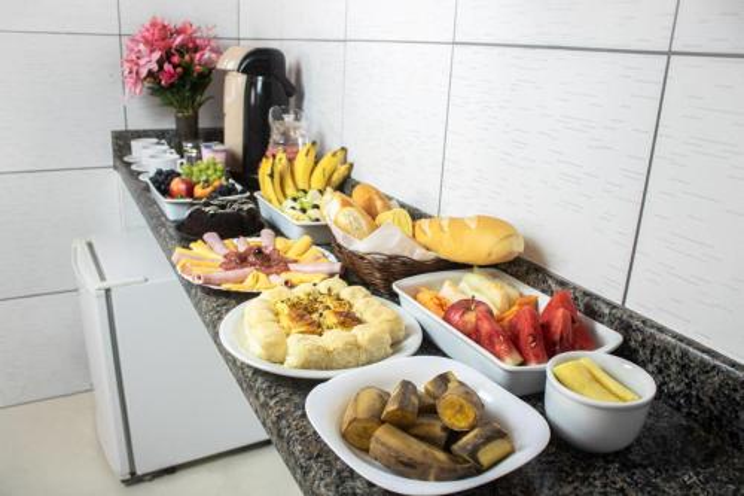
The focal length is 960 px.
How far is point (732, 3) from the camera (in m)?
0.973
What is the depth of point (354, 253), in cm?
129.7
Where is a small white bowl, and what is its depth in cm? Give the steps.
Location: (598, 413)
Edge pixels: (545, 410), (652, 399)
Apparent size = √((652 − 545)² + (410 − 399)²) = 108 px
True size ≈ 10.6 cm
Distance from the camera = focal length × true size ÷ apparent size = 960 × 10.6 ÷ 108 = 94.2 cm
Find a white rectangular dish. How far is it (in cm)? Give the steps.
Location: (470, 347)
Edge pixels: (393, 288), (610, 350)
Apparent size = √((610 − 393)² + (350 − 288)²) = 226 px
True size ≈ 25.5 cm
Distance from the camera = focal length × true size ÷ apparent size = 960 × 25.5 ÷ 226 = 108.3 cm
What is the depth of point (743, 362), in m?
0.997
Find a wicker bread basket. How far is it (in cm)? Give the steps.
Location: (386, 267)
Edge pixels: (338, 258), (457, 265)
Apparent size = √((457 − 338)² + (265 − 258)²) = 119 px
True size ≈ 15.9 cm
Distance from the camera = focal length × true size ÷ apparent size = 960 × 15.9 ÷ 119 = 128.3 cm
